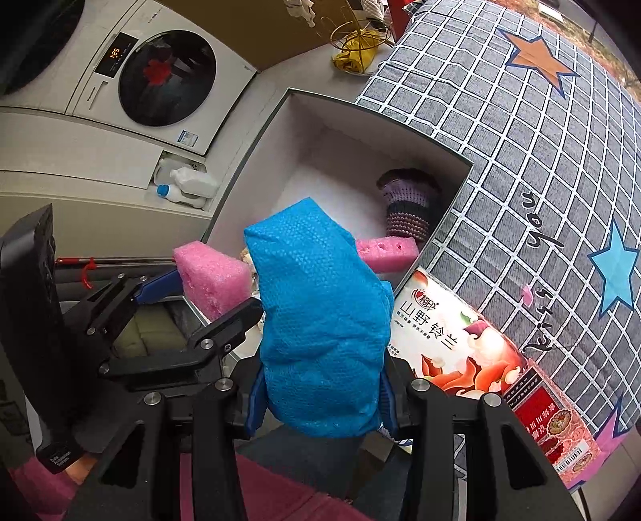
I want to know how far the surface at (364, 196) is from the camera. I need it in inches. I'd say 11.3 in.
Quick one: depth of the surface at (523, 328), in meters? It's about 0.216 m away.
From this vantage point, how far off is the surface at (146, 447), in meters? 0.042 m or so.
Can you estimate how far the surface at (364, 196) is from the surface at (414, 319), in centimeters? Around 15.8 cm, point to point.
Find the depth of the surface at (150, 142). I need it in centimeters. Roughly 83.9 cm from the viewpoint.
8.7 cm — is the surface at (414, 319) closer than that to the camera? No
